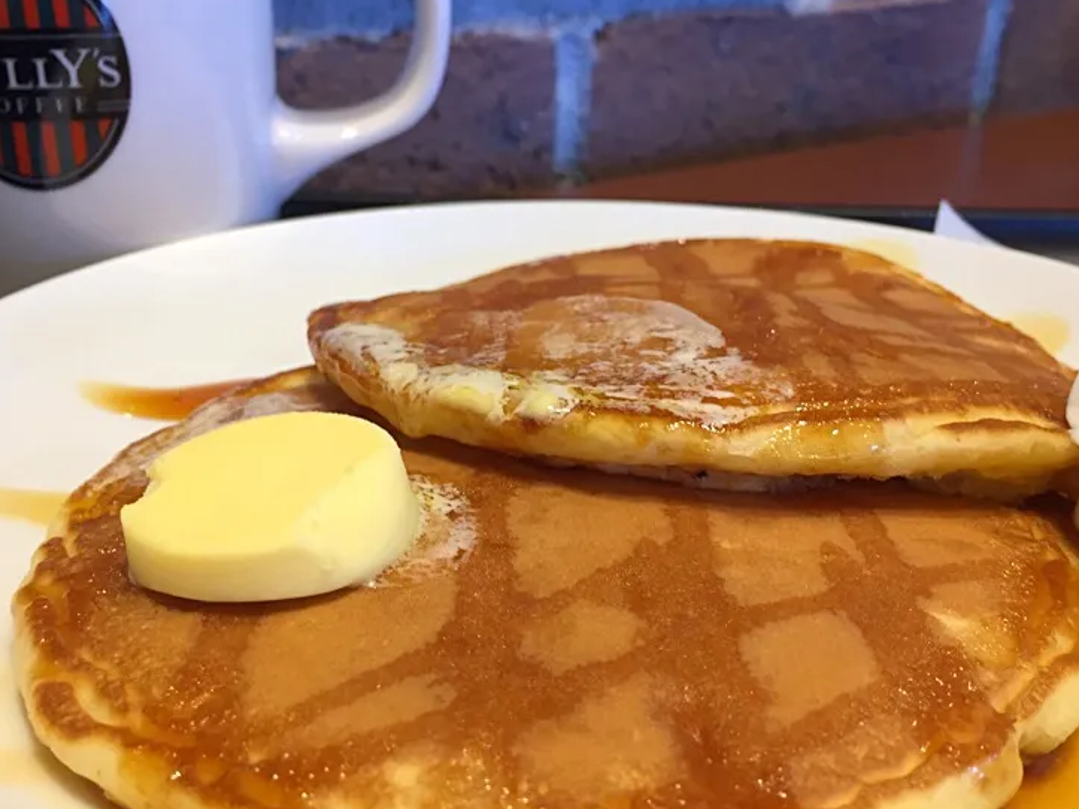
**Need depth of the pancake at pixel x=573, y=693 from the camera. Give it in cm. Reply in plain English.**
The depth is 21.6 centimeters.

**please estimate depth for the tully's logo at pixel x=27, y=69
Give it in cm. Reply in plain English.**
29.9 centimeters, roughly.

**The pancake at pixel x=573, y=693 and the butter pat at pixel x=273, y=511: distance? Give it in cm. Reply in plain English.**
The distance is about 4.2 centimeters.

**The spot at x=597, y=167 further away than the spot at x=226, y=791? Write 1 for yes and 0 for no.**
1

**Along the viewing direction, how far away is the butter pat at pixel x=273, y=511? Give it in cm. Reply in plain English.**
It's about 22.7 centimeters away.

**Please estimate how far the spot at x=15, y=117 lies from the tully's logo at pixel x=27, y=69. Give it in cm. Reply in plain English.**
Straight line: 0.8 centimeters.

